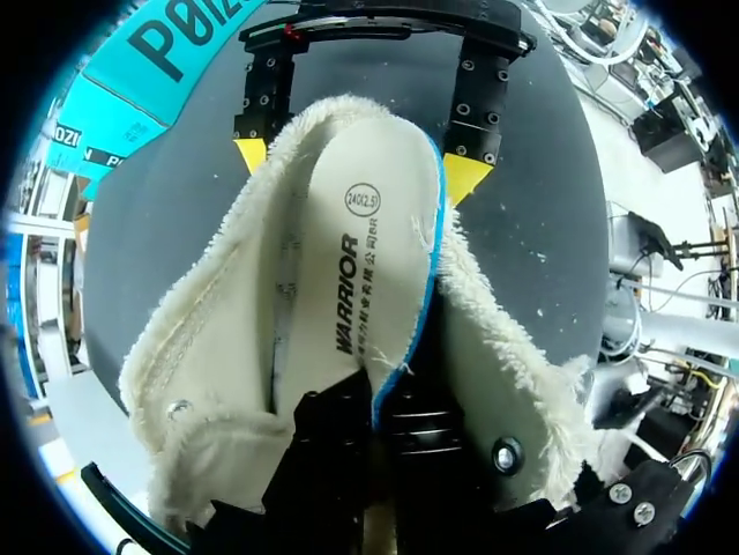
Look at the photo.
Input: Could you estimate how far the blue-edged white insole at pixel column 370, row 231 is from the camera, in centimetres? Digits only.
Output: 8.2
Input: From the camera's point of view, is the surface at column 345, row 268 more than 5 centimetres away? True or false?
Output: True.
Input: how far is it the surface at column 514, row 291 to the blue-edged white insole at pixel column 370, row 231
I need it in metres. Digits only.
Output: 0.091
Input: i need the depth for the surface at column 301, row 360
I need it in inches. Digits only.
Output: 3.6
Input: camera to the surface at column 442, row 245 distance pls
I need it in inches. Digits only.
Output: 3.0
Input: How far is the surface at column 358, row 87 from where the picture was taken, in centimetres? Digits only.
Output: 12.4
